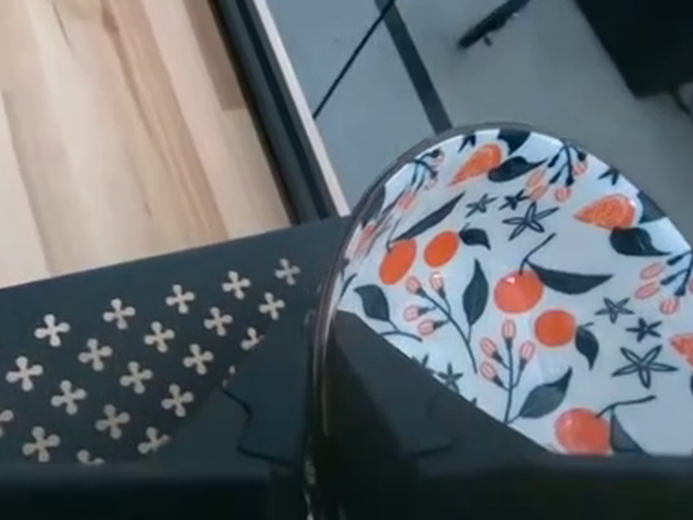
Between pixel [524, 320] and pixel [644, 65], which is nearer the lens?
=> Pixel [524, 320]
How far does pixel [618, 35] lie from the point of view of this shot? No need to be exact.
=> 222 cm
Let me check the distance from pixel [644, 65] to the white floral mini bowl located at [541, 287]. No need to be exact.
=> 236 cm
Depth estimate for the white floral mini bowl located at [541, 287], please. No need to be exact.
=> 16 cm
